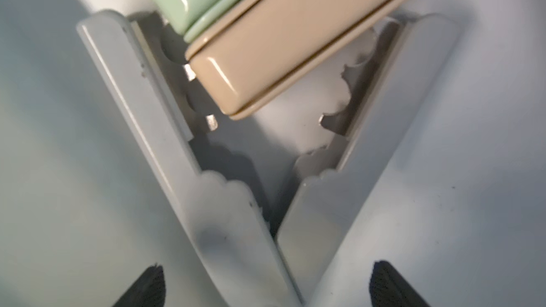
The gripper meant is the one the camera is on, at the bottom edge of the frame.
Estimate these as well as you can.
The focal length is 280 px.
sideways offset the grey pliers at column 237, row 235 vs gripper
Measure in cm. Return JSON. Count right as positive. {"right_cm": -1.1}
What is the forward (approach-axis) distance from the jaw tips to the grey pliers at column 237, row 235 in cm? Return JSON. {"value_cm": 1.8}
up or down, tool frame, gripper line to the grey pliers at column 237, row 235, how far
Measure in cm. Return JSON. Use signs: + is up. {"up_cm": 0.7}
